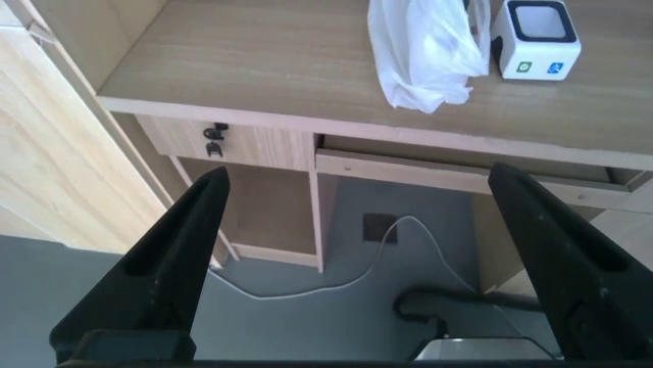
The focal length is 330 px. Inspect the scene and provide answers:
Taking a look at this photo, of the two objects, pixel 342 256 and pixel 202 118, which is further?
pixel 342 256

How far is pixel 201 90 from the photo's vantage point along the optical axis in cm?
47.1

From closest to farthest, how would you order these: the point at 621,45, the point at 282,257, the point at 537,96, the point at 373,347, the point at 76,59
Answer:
1. the point at 76,59
2. the point at 537,96
3. the point at 621,45
4. the point at 373,347
5. the point at 282,257

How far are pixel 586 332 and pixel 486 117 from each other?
0.423 meters

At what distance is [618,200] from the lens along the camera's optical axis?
52.5cm

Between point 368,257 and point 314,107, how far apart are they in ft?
2.280

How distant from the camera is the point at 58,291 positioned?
40.50 inches

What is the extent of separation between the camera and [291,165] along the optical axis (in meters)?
0.563

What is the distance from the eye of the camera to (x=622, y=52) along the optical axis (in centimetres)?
54.3

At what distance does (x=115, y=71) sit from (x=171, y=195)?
28.1 cm

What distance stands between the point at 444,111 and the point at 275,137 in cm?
24.2

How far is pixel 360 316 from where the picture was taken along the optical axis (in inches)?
37.65

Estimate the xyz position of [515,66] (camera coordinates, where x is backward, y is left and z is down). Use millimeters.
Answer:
(-473, -267, -176)

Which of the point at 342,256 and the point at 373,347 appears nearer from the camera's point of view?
the point at 373,347

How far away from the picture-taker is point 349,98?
46.4cm

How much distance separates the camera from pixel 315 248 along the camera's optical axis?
0.958 meters

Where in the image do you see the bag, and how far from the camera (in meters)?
(422, 51), 0.390 meters

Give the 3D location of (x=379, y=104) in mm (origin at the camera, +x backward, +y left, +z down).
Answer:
(-459, -71, -118)
